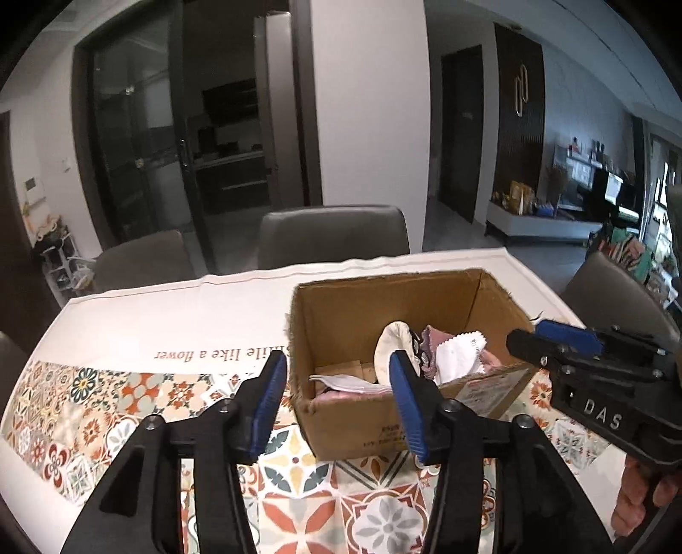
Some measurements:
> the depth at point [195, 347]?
40.8 cm
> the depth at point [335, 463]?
25.3 cm
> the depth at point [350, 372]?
34.8 cm
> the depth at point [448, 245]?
220.5 cm
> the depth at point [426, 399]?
8.6 cm
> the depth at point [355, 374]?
34.4 cm
